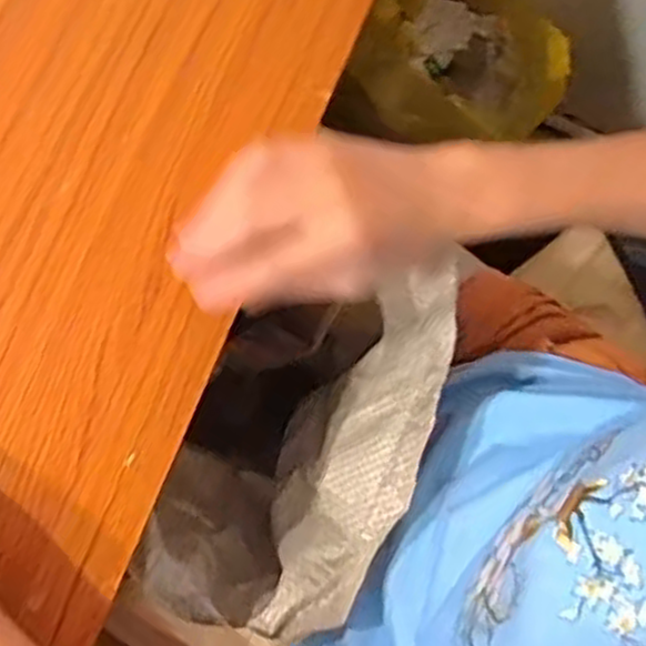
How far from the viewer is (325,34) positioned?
1.448 ft

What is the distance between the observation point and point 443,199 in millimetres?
397

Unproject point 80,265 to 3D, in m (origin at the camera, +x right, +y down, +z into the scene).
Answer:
(-0.132, -0.031, 0.403)

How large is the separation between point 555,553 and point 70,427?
22.4 centimetres

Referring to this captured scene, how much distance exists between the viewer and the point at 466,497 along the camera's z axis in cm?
47.9

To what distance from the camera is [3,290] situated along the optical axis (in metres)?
0.393

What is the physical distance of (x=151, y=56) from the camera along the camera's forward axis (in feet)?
1.374

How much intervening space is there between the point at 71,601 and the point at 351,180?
0.802ft

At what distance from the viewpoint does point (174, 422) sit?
16.00 inches

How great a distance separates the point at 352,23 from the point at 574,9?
62.3 cm

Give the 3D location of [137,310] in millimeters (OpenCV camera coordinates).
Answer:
(-100, -8, 406)

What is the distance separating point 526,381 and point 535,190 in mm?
179

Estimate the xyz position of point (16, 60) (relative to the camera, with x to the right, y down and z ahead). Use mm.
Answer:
(-173, -148, 397)

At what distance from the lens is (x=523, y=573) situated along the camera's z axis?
348 millimetres

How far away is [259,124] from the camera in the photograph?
428 mm

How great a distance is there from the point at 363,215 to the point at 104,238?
14.3cm

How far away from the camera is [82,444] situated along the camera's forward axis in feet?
1.302

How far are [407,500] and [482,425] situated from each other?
0.281ft
